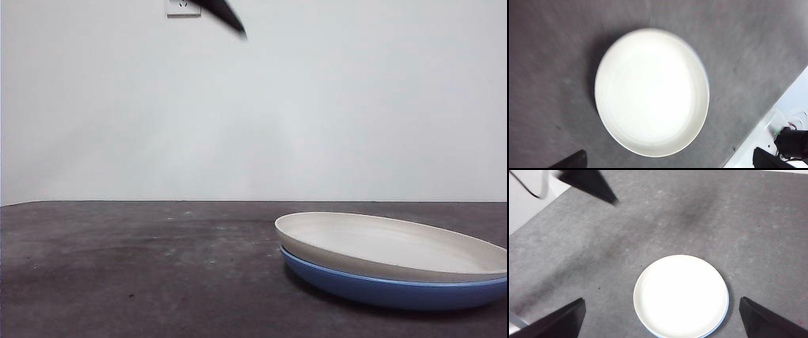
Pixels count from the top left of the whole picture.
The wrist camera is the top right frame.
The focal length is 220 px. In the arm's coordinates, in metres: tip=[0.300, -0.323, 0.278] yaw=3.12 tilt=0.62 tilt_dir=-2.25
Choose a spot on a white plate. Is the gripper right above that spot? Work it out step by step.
White plate: at (653, 93)
Where the gripper would land: (607, 137)
Offset right in the image ≈ 0.073 m
Offset up in the image ≈ 0.075 m
Image right, in the arm's axes = (cos(yaw), sin(yaw)) = (cos(3.12), sin(3.12)) = (-1.000, 0.022)
Image up, in the arm's axes = (-sin(yaw), cos(yaw)) = (-0.022, -1.000)
Move = offset right * image right + offset up * image up = 0.073 * (-1.000, 0.022) + 0.075 * (-0.022, -1.000) = (-0.075, -0.073) m
New position = tip + move = (0.300, -0.323) + (-0.075, -0.073) = (0.225, -0.396) m
Distance to move = sqrt((-0.075)^2 + (-0.073)^2) = 0.105 m
Lined up (within 0.02 m)? 0.105 >= 0.02, so no
